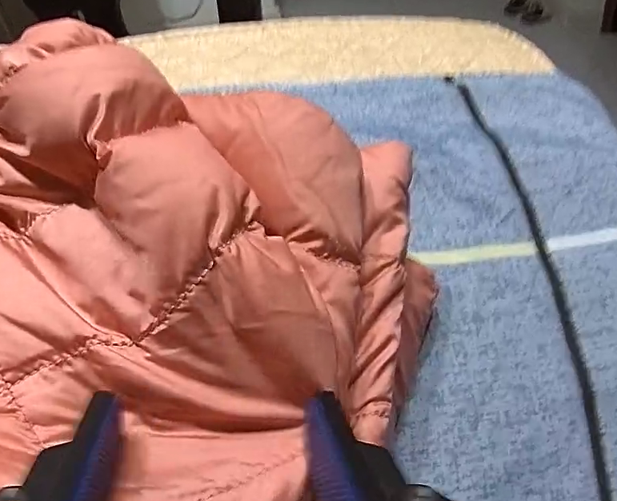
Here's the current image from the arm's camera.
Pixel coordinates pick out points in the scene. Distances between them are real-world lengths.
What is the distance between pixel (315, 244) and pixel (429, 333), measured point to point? ~0.10 m
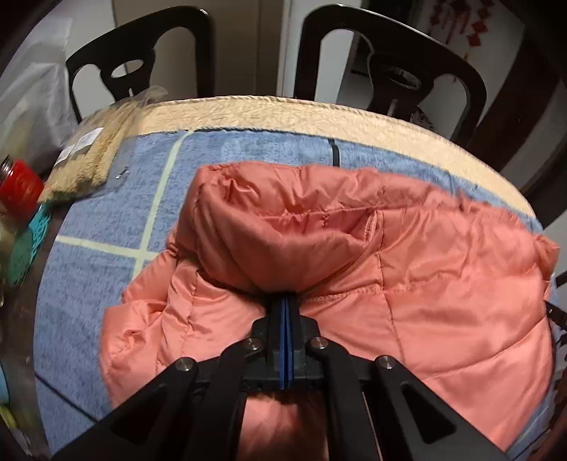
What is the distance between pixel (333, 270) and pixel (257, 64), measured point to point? ~0.75 m
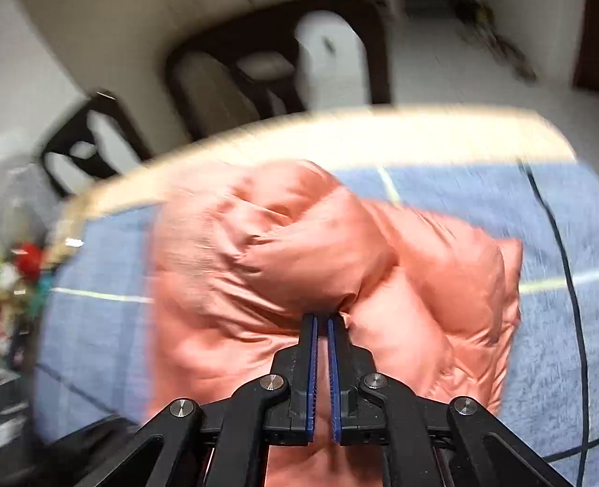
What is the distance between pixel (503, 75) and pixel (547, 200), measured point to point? ~1.88 m
